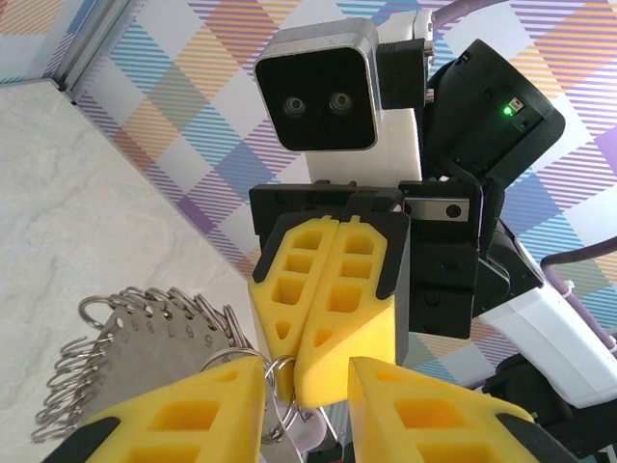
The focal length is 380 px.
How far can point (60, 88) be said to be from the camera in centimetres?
68.6

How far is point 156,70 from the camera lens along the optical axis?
0.67 metres

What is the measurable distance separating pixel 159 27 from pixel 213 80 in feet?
0.39

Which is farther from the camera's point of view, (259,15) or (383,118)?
(259,15)

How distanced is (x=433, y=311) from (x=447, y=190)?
0.05m

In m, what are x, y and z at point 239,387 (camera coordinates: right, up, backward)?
(-0.013, -0.030, -0.074)

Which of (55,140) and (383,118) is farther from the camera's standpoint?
(55,140)

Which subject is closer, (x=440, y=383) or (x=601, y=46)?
(x=440, y=383)

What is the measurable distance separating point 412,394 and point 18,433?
44.9 cm

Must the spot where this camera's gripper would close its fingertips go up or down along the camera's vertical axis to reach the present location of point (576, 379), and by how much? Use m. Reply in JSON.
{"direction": "down", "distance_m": 0.093}

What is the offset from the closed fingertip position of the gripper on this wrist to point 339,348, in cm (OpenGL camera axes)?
(1.0, 0.3, -1.4)

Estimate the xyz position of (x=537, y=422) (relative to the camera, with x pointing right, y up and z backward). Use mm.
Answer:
(233, -189, -371)

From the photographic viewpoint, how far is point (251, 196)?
0.18 metres

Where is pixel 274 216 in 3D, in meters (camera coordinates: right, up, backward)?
(-0.013, 0.008, -0.176)

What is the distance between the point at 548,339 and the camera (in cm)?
30.2

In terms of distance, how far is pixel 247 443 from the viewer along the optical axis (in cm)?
7.1

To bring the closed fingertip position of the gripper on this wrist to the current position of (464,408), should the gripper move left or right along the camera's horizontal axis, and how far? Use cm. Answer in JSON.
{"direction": "right", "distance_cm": 2.7}

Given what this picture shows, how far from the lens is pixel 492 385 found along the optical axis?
43.5 centimetres

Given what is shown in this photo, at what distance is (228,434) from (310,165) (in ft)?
0.45

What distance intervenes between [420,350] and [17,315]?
730mm

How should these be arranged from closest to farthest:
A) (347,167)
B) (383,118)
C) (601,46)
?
(383,118) < (347,167) < (601,46)

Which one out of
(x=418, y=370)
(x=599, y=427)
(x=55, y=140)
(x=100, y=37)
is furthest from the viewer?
(x=418, y=370)

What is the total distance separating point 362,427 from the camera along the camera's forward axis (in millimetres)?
76

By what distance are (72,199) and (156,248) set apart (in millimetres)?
141

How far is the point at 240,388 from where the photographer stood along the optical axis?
74 mm

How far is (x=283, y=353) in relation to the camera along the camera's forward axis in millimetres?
109

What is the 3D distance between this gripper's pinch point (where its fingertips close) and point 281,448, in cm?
3.1
